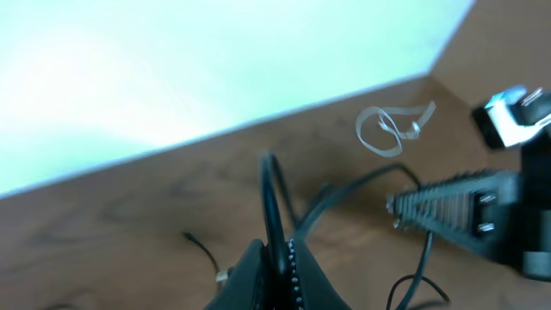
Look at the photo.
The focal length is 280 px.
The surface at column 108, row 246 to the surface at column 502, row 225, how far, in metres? 0.487 metres
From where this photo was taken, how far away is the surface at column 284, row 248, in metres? 0.085 metres
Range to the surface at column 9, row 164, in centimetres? 41.5 centimetres
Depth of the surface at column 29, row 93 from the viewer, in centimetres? 36.1 centimetres
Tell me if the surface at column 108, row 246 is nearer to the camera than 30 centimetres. no
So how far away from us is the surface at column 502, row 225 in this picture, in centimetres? 20.2 centimetres
